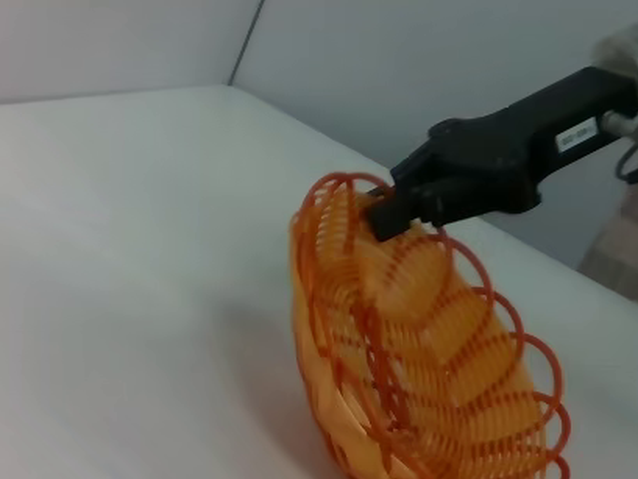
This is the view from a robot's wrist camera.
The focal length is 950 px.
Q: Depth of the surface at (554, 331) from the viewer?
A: The surface at (554, 331) sits 65.5 centimeters from the camera.
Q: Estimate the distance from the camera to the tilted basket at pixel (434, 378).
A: The z-distance from the camera to the tilted basket at pixel (434, 378) is 44.3 centimeters.
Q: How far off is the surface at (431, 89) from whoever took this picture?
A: The range from the camera to the surface at (431, 89) is 84.2 centimeters.
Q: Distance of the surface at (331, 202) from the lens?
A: Relative to the camera, the surface at (331, 202) sits at a depth of 44.6 centimeters.
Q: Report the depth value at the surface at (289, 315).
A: The camera depth at the surface at (289, 315) is 50.4 centimeters.
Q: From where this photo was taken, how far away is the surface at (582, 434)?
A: The depth of the surface at (582, 434) is 52.5 centimeters.
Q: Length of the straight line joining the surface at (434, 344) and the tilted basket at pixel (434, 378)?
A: The distance of the surface at (434, 344) from the tilted basket at pixel (434, 378) is about 1.7 centimeters.
